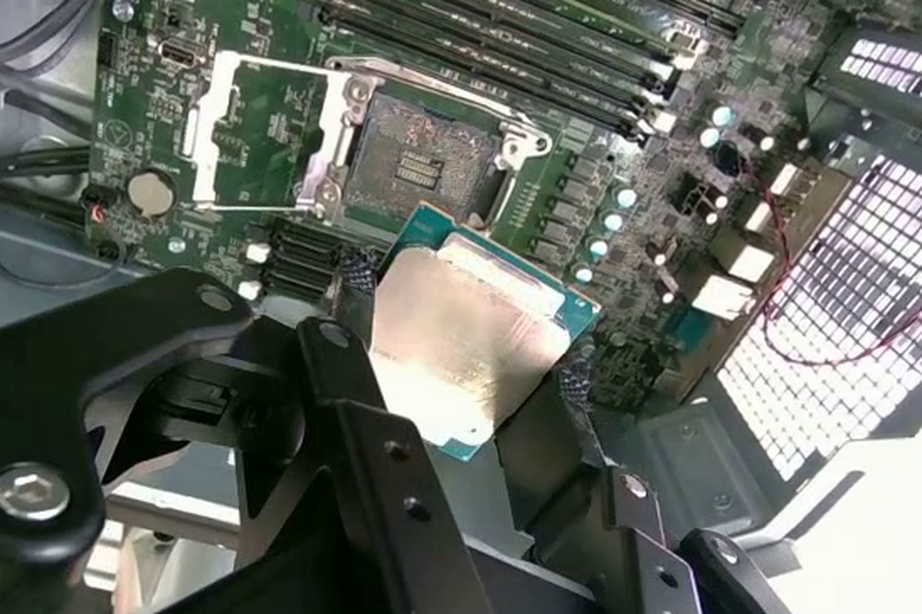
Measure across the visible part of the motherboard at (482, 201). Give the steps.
Actual size ≈ 29.6 cm
Opposite edges: (95, 201), (747, 201)
Size in the image = 747 - 95 = 652 px
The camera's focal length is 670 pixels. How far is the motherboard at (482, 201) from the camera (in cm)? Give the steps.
Depth = focal length * actual size / size in the image = 670 * 29.6 / 652 = 30.4 cm
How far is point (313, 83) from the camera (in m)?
0.28
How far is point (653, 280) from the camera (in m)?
0.33
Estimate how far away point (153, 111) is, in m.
0.29
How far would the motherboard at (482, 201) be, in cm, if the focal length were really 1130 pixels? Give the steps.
Depth = focal length * actual size / size in the image = 1130 * 29.6 / 652 = 51.3 cm
